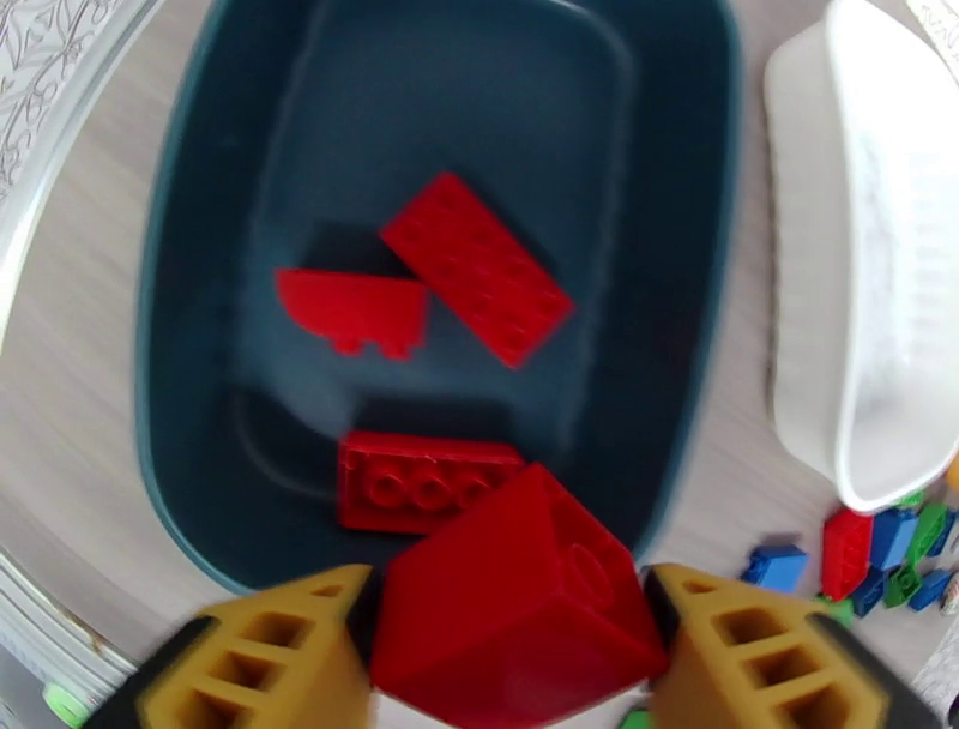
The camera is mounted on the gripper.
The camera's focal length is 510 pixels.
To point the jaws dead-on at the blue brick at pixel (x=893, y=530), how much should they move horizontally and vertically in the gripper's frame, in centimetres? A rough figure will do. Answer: The in-plane displacement from the gripper axis to the blue brick at pixel (x=893, y=530) amounts to 28 centimetres right and 14 centimetres down.
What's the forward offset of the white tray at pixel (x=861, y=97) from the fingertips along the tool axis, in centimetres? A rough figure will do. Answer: The along-axis distance from the fingertips to the white tray at pixel (x=861, y=97) works out to 20 centimetres.
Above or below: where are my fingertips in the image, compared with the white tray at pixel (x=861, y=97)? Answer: In the image, the fingertips are below the white tray at pixel (x=861, y=97).
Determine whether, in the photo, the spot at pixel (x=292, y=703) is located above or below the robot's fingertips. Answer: The spot at pixel (x=292, y=703) appears below the robot's fingertips in the photo.
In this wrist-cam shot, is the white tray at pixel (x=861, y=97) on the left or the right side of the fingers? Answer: The white tray at pixel (x=861, y=97) lies to the gripper's right.
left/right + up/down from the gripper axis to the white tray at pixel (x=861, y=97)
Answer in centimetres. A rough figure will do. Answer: The in-plane displacement from the gripper axis to the white tray at pixel (x=861, y=97) amounts to 22 centimetres right and 13 centimetres up.
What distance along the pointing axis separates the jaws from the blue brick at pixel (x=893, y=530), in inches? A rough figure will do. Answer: The axial distance from the jaws to the blue brick at pixel (x=893, y=530) is 4 inches.
